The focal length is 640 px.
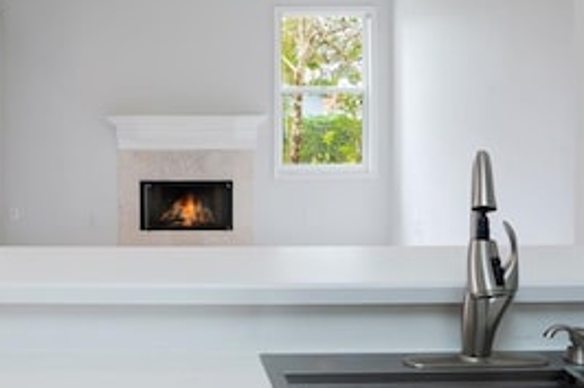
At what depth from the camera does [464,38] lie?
4.73 metres

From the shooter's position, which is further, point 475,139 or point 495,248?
point 475,139

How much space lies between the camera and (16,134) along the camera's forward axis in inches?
223

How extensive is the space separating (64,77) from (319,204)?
2694 millimetres

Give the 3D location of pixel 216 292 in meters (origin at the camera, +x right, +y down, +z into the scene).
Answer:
(-0.15, 0.18, 1.23)

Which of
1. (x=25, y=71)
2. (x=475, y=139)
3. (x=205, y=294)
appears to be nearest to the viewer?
(x=205, y=294)

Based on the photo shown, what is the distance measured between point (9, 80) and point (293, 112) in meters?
2.72

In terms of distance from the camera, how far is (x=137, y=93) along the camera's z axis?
584 cm

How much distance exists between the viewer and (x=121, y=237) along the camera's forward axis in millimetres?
5907

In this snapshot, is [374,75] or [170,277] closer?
[170,277]

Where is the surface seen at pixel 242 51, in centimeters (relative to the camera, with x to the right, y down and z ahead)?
(-47, -135, 598)

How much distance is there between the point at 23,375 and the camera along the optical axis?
113 centimetres

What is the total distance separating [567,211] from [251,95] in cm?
311

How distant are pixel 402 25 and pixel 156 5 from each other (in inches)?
87.6

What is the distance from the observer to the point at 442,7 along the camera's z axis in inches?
200

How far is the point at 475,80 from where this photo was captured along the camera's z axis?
461 cm

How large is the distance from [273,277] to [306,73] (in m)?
5.09

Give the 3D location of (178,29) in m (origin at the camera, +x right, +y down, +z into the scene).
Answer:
(-1.06, -1.55, 5.84)

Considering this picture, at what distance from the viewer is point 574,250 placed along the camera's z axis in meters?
1.73

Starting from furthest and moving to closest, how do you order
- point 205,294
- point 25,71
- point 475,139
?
point 25,71, point 475,139, point 205,294

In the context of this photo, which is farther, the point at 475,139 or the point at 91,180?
the point at 91,180

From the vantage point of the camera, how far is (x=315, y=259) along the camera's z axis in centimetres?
153

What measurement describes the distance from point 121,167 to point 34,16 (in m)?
1.67
